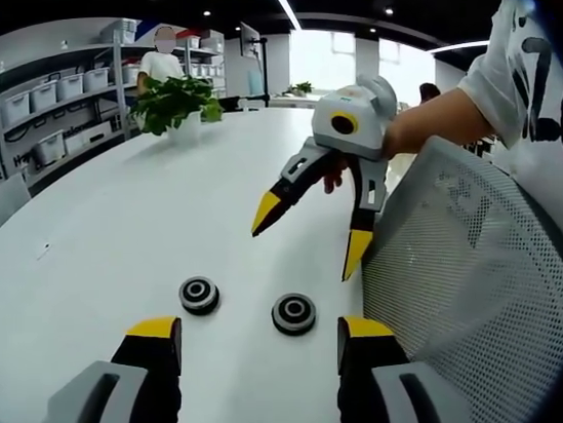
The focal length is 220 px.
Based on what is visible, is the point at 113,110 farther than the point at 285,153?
Yes

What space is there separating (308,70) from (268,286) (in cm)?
565.8

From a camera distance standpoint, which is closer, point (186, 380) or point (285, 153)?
point (186, 380)

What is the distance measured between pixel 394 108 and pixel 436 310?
0.202m

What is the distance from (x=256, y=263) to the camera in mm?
272

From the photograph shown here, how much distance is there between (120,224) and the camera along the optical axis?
33.2cm

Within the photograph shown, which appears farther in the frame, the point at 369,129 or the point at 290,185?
the point at 290,185

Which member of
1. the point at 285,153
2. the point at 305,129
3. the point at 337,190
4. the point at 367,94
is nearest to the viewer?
the point at 367,94

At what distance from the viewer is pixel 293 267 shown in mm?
268

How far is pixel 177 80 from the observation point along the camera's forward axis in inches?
25.71

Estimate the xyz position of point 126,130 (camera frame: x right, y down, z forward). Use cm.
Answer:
(-175.7, -95.6, 191.2)

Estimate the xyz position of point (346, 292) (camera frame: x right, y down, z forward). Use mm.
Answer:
(77, 93, 235)

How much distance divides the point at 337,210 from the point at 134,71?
281.5 cm

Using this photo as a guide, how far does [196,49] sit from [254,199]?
3.937m

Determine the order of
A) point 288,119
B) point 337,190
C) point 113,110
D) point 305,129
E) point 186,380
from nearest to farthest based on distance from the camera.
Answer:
point 186,380 → point 337,190 → point 305,129 → point 288,119 → point 113,110

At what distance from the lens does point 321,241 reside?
31.0cm

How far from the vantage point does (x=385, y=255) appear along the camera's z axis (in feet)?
0.914

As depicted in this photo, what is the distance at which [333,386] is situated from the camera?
0.143 m

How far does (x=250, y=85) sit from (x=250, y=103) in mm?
190

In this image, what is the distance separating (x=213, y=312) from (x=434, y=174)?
0.311 meters

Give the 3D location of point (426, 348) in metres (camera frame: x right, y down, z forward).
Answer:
(0.135, 0.122, 0.136)

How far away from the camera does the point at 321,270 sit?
0.263 metres

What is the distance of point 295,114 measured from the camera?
135.3cm
